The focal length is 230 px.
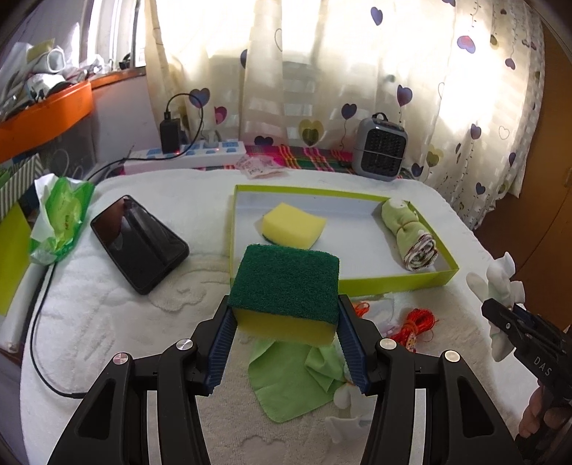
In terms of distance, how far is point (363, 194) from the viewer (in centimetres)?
31.6

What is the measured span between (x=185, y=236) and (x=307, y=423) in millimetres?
230

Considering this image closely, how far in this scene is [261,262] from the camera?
12.0cm

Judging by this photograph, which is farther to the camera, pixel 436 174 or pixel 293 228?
pixel 436 174

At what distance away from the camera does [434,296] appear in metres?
0.233

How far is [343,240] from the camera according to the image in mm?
277

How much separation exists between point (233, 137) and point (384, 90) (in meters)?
0.400

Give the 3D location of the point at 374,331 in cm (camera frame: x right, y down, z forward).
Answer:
(3.6, 4.0, 8.1)

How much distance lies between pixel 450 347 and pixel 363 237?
181mm

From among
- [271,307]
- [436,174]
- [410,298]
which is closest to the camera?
[271,307]

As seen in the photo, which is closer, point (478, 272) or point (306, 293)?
point (306, 293)

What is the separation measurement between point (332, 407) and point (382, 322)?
3.34 inches

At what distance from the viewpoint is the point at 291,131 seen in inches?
20.11

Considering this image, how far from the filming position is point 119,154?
426 millimetres

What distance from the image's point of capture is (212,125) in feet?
1.466

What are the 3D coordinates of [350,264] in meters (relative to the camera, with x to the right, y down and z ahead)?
(0.073, 0.036, 0.248)

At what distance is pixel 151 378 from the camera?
58 millimetres

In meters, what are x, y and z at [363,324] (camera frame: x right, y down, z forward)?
(0.033, 0.039, 0.087)

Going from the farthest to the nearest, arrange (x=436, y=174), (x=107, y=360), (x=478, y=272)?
(x=436, y=174) → (x=478, y=272) → (x=107, y=360)

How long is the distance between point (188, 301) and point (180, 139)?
0.345 meters

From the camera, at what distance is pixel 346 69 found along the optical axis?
1.325 ft

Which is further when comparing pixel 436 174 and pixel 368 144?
pixel 436 174

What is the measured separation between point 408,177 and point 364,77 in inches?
11.20
